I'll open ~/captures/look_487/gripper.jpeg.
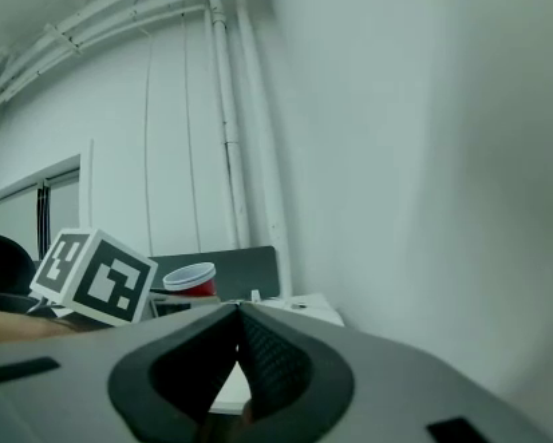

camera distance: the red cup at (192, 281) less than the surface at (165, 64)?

Yes

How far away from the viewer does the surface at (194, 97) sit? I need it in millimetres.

1058

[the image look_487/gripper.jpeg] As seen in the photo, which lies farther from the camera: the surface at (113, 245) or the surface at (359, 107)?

surface at (359, 107)

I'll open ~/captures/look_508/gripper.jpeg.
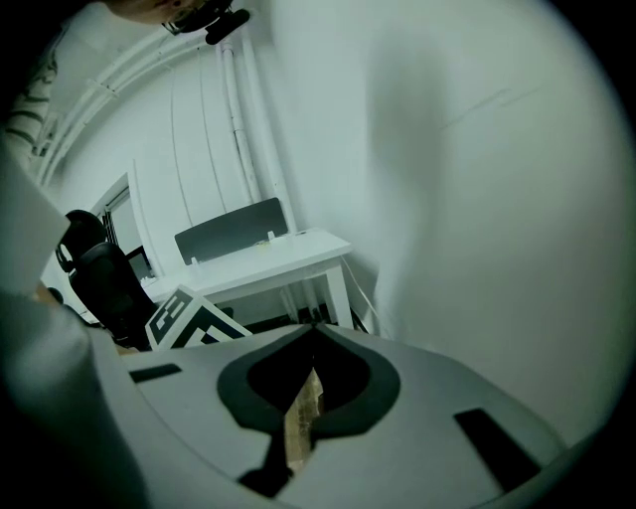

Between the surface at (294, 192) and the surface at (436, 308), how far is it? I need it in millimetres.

1037

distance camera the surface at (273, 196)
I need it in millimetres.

1003

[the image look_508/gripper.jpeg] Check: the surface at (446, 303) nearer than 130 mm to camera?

No

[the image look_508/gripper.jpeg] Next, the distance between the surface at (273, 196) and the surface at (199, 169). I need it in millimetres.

618

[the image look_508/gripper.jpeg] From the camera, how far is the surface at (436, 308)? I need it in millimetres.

296

